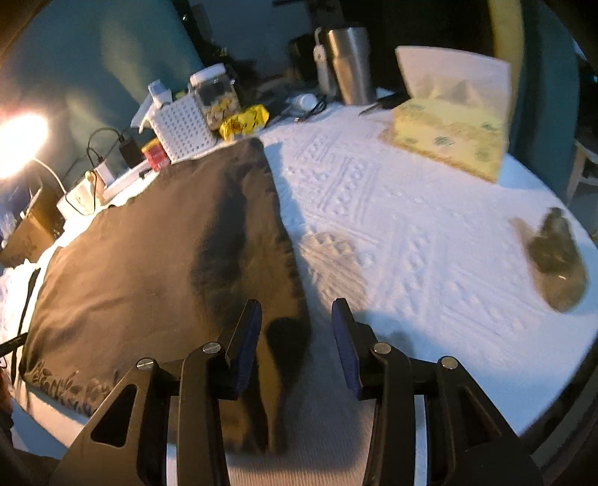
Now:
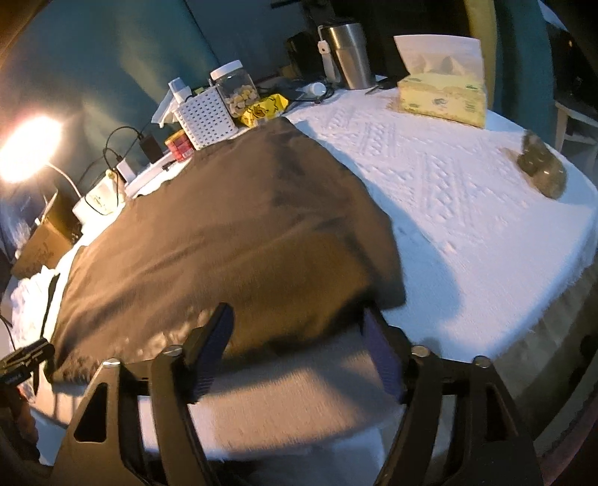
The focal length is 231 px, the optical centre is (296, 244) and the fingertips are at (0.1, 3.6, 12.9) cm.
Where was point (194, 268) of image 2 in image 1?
[140, 316]
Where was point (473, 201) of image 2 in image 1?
[445, 318]
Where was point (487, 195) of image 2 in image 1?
[470, 308]
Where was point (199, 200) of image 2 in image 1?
[154, 231]
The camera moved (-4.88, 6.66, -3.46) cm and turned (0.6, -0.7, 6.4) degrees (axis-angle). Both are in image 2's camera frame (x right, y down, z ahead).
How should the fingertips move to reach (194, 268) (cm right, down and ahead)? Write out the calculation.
In image 1: (140, 316)
Lens distortion: too large to triangulate
Depth by eye ≈ 18.5 cm
Right of the camera ≈ -8.8 cm
Down from the camera ≈ 2.2 cm
From the fingertips = (right, down, depth) − fingertips = (-8.8, 2.2, 18.5) − (0.1, 3.6, 12.9) = (-8.9, -1.4, 5.6) cm
If I closed now, would that point be between the fingertips? no
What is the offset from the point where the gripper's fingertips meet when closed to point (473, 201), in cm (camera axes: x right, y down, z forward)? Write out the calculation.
In image 1: (445, 318)
Lens distortion: too large to triangulate
Depth by eye ≈ 14.0 cm
Right of the camera ≈ 13.9 cm
Down from the camera ≈ -3.3 cm
From the fingertips = (right, down, depth) − fingertips = (13.9, -3.3, 14.0) − (0.1, 3.6, 12.9) = (13.8, -6.9, 1.1) cm
If I closed now, would that point be between the fingertips? no
